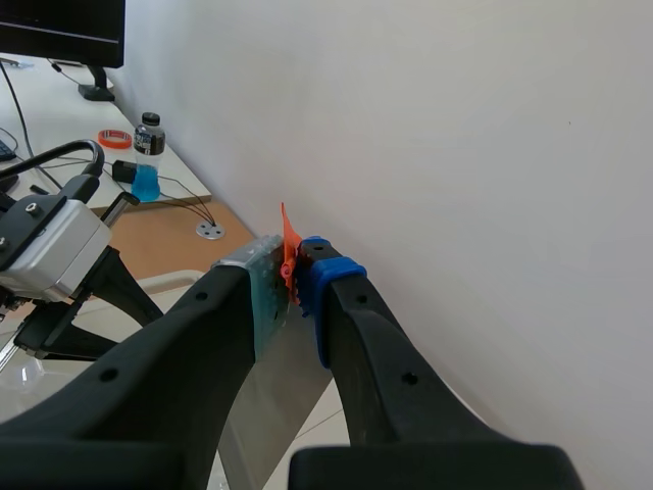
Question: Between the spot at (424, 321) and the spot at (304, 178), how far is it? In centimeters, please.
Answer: 40.1 centimeters

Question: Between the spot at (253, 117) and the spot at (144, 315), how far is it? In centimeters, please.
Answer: 79.4 centimeters

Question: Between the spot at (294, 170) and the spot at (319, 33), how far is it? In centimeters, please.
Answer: 28.7 centimeters

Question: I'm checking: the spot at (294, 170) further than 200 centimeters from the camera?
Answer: no

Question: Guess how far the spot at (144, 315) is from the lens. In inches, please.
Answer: 10.6 inches

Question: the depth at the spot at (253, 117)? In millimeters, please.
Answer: 976 millimeters

